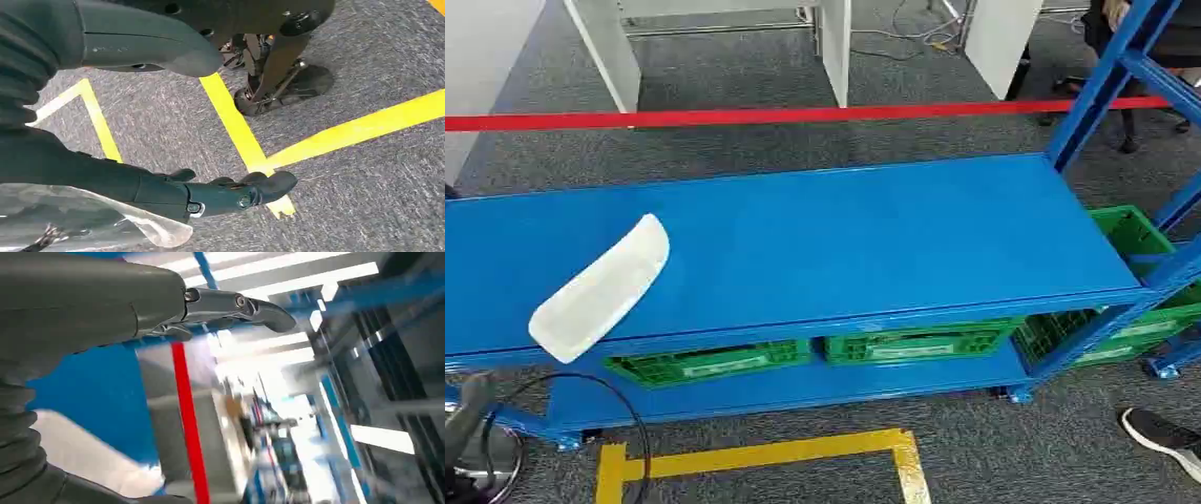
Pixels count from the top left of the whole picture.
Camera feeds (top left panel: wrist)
**Where along the depth axis is the spot at column 302, row 77, counting from the camera in cm? Leave out the unit.**
38.9

**Estimate depth: the spot at column 304, row 87. [cm] Leave out the unit.**
38.9

**Any idea how far the spot at column 304, row 87 is from the spot at column 302, row 77 in cm? Leave out the unit.**
1.8

